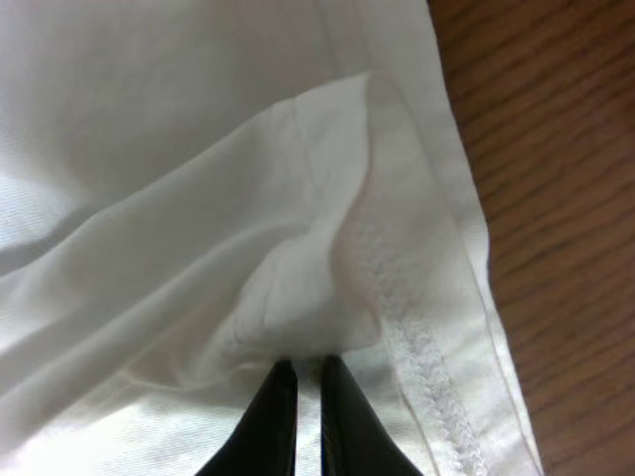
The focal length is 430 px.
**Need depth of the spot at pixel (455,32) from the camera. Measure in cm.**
Around 8.1 centimeters.

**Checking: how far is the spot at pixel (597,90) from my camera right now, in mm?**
Around 86 millimeters.

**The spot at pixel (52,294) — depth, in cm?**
Around 8.5 centimeters.

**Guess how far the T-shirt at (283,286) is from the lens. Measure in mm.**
Around 89 millimeters.

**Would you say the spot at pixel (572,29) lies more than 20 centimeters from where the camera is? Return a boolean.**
False

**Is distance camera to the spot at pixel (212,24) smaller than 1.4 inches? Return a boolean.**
False

